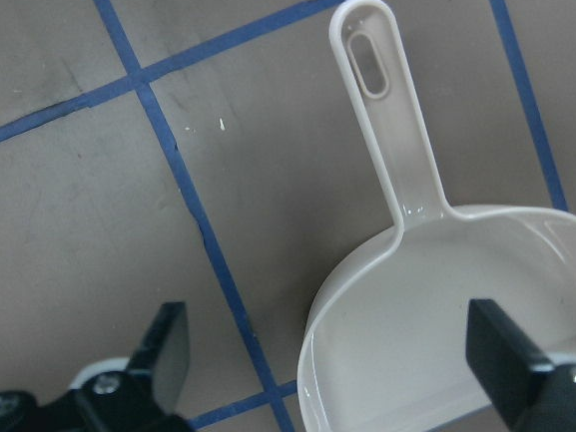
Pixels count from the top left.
Query: After exchanging the positions of the handle and the dustpan, would the camera see the dustpan as the more distant of the two?
Result: no
Query: For the dustpan and the handle to be equally far from the camera by moving only the dustpan, should the dustpan go toward the camera or away from the camera?
Result: toward the camera
Query: If you rotated this photo by 180 degrees, would the dustpan be the lower of the two, compared with the handle?
Result: no
Query: If you slide a card upward over the picture from the bottom, which of the handle or the dustpan disappears sooner?
Result: the dustpan
